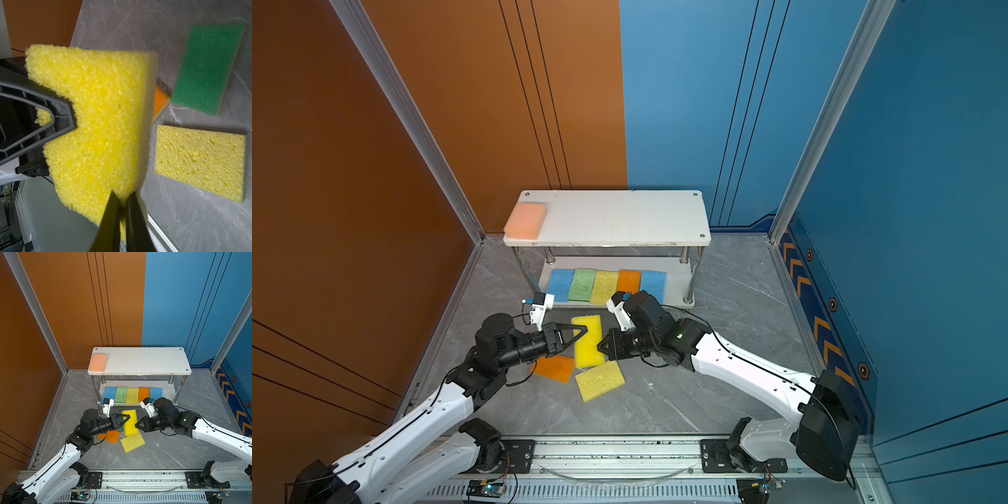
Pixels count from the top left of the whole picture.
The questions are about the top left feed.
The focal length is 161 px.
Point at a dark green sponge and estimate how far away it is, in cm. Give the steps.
Pixel: (207, 69)
Edges: (183, 55), (231, 71)
Apparent size = √((231 − 183)² + (71 − 55)²) = 51 px
Physical size ≈ 6.8 cm
Depth = focal length × physical size / apparent size = 161 × 6.8 / 51 = 21.5 cm
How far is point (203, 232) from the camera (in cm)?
23.1
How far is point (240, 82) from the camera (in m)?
0.216
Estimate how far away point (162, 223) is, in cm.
27.2
